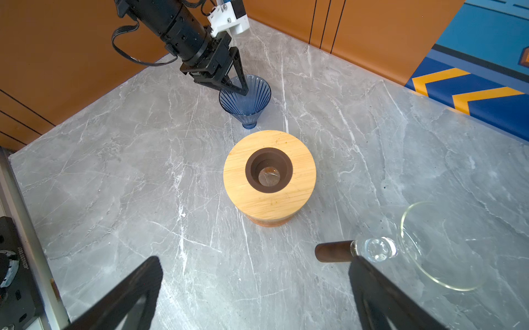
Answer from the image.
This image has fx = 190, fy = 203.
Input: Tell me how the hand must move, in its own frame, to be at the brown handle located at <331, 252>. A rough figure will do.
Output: Right by 9 centimeters, down by 11 centimeters and forward by 9 centimeters
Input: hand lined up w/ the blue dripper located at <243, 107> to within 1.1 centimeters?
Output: No
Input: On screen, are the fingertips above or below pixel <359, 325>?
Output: Above
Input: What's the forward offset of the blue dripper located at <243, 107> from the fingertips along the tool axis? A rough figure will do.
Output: 32 centimeters
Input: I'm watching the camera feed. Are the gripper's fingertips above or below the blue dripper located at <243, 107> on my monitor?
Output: Below
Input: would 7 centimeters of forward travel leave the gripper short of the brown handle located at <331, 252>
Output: Yes
